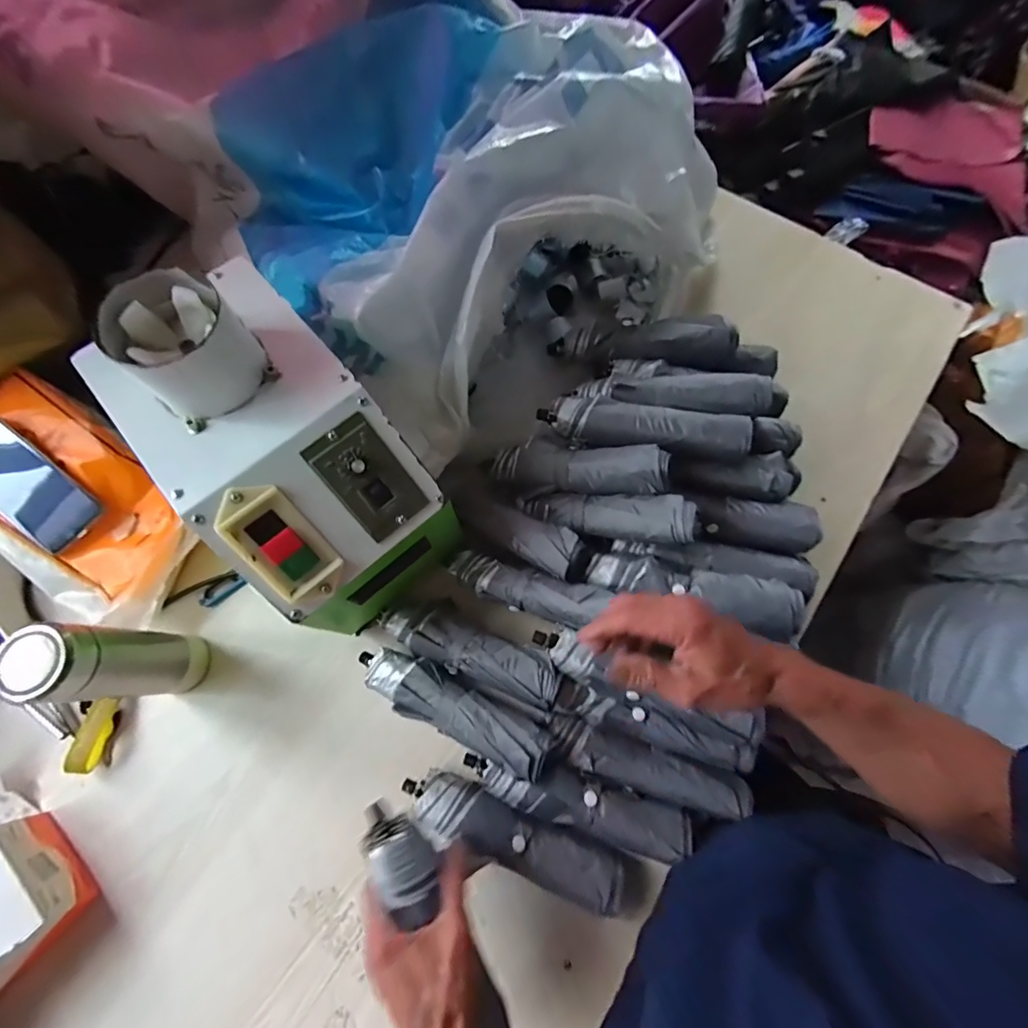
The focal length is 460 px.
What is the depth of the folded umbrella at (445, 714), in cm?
48.2
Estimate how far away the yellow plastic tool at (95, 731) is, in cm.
50.2
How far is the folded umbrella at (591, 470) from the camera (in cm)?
51.3
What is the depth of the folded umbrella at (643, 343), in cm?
57.0
